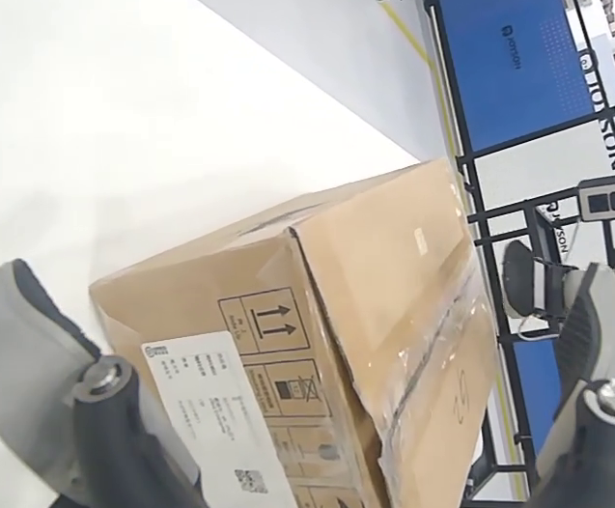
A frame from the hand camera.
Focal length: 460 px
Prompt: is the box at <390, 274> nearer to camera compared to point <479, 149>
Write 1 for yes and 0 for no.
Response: 1

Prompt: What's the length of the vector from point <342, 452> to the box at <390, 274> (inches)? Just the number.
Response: 4.3

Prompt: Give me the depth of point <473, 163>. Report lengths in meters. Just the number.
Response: 3.408

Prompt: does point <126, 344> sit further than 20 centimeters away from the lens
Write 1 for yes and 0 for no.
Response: 1

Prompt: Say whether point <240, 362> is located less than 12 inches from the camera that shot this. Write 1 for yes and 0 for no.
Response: 1

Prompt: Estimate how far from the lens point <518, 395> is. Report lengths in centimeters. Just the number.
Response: 294.0

